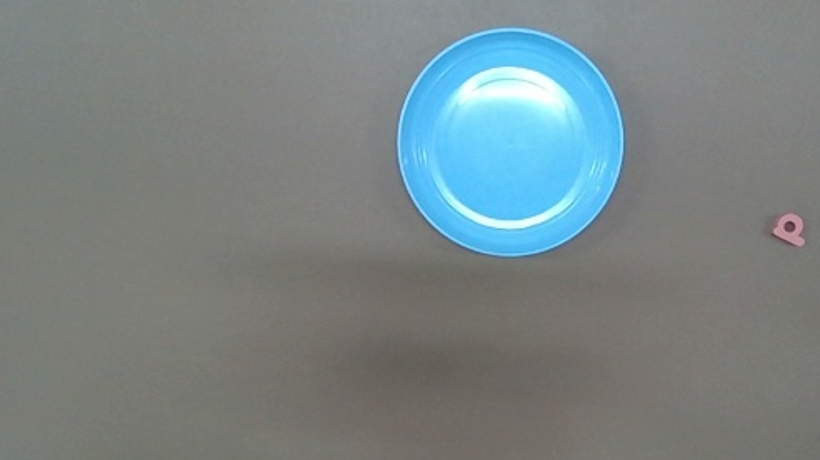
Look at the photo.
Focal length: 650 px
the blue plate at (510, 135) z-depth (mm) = 580
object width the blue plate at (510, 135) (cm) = 19.6
